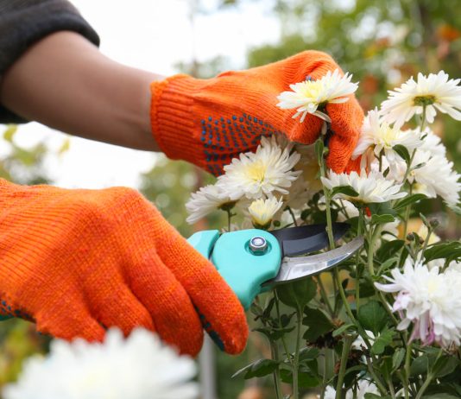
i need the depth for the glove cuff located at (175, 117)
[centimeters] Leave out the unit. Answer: 83.6
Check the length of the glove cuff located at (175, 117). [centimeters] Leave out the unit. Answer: 7.5
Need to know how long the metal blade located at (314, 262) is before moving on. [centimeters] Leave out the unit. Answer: 7.3
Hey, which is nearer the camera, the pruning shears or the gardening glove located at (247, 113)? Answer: pruning shears
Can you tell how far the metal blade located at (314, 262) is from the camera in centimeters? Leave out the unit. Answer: 63.0
